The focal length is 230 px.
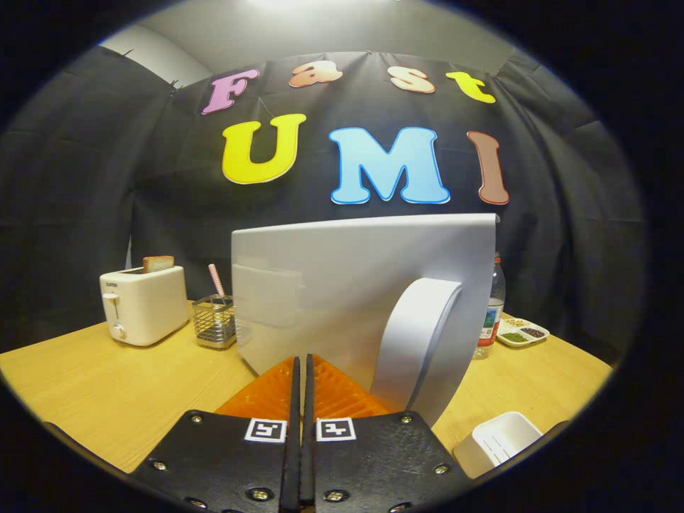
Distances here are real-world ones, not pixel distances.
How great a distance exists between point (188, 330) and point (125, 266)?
0.575 m

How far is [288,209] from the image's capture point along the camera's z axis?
2.219 ft

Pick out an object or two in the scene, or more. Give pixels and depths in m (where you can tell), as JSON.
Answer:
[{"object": "silvery wire holder", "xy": [214, 322]}, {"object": "white tray", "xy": [524, 333]}, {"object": "table", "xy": [129, 392]}, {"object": "pink-and-white striped straw", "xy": [216, 280], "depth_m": 0.474}, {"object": "pale grey-white curved handle", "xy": [415, 342]}, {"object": "microwave", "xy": [343, 285]}]

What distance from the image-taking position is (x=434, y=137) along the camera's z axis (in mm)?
626

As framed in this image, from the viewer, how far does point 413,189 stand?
63.4cm

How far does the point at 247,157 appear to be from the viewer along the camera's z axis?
0.672m

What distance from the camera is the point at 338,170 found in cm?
65.8

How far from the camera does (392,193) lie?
25.27 inches

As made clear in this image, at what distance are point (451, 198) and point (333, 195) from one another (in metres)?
0.357

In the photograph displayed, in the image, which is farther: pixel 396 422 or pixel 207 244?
pixel 207 244

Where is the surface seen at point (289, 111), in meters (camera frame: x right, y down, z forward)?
(-0.163, -0.608, 0.678)

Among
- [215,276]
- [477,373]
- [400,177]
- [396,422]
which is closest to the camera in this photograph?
[396,422]

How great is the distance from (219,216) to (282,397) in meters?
0.747

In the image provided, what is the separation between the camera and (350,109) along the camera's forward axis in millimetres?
660

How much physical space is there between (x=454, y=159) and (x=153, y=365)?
95.7 cm

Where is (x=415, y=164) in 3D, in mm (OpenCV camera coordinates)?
(229, -313, 630)

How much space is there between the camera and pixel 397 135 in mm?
638

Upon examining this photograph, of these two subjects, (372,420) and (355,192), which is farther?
(355,192)
